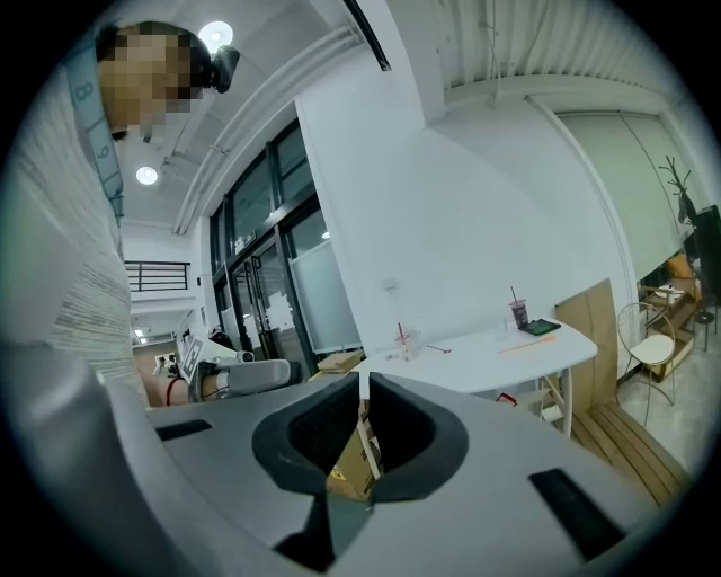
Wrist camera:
**Question:** what is the distance from camera to the spot at pixel (219, 331) minus the distance to the spot at pixel (316, 249)
**Answer:** roughly 0.64 metres

**Question:** does the spot at pixel (319, 210) exceed 1.3 metres in distance from the camera
**Answer:** yep

**Question:** what is distance of the spot at pixel (445, 340) to the camera
**Answer:** roughly 1.03 metres

**Question:** Roughly how far is the spot at pixel (230, 345) from the spot at pixel (242, 193) in the actual scene?
**Answer:** roughly 3.30 metres

**Question:** Find which of the spot at pixel (456, 221) and the spot at pixel (242, 193) lies farther from the camera.
**Answer:** the spot at pixel (242, 193)

